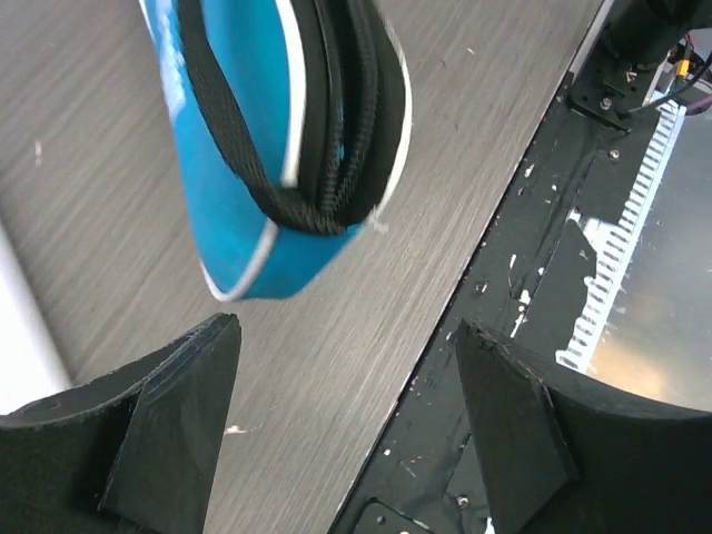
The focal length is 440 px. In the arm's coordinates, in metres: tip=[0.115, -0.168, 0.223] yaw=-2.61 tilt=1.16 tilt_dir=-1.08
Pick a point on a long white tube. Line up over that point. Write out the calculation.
Long white tube: pixel (33, 375)
Where the gripper would land: (329, 364)
Error right in the picture: about -0.197 m
Error up in the picture: about -0.011 m
Picture right, in the arm's axes = (cos(yaw), sin(yaw)) = (cos(-2.61), sin(-2.61)) = (-0.862, -0.507)
Picture up, in the arm's axes = (-sin(yaw), cos(yaw)) = (0.507, -0.862)
Move = error right * picture right + error up * picture up = -0.197 * (-0.862, -0.507) + (-0.011) * (0.507, -0.862) = (0.164, 0.109) m
New position = tip + move = (0.115, -0.168) + (0.164, 0.109) = (0.279, -0.059) m
Distance to move = sqrt(0.164^2 + 0.109^2) = 0.197 m
Already lined up (within 0.02 m)? 0.197 >= 0.02, so no
